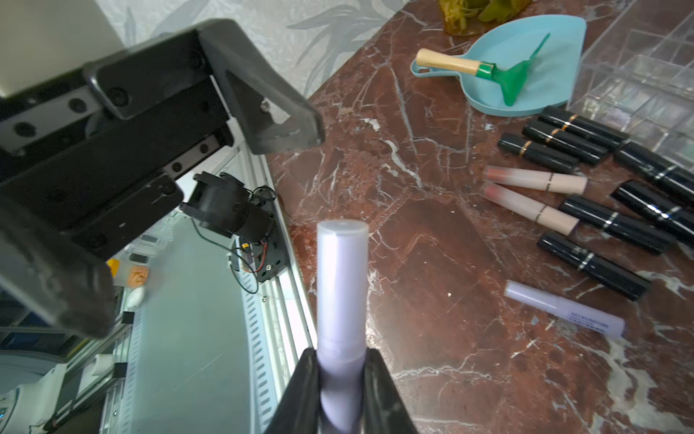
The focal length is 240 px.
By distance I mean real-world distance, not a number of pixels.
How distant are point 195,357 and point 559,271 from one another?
573 millimetres

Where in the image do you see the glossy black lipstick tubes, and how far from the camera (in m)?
[616, 223], 0.220 m

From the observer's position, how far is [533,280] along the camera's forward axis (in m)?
0.249

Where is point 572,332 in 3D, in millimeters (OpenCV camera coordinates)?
(213, 97, 222)

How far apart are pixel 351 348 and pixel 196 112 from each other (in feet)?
0.484

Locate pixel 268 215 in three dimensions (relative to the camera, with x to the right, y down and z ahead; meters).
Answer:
(-0.137, -0.007, 0.473)

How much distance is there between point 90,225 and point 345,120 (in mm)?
442

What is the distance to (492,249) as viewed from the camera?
27.8 centimetres

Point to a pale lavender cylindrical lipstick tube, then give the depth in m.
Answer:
(341, 285), 0.074 m

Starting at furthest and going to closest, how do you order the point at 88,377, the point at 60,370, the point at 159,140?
the point at 60,370 > the point at 88,377 > the point at 159,140

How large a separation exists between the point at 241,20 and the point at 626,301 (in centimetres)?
71.0

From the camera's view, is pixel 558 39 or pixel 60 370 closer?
pixel 558 39

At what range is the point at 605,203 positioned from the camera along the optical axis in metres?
0.243

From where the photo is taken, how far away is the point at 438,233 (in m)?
0.315

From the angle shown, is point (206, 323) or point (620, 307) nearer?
point (620, 307)

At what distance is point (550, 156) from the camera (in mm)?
266

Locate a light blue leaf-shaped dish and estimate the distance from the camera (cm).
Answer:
(555,45), 32.4 cm

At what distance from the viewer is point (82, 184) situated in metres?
0.115

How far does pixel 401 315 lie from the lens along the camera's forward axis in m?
0.302

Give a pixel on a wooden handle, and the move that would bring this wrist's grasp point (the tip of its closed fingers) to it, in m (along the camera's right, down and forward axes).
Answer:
[450,62], offset (0.159, -0.259, 0.254)

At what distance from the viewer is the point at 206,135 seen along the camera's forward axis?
157 millimetres
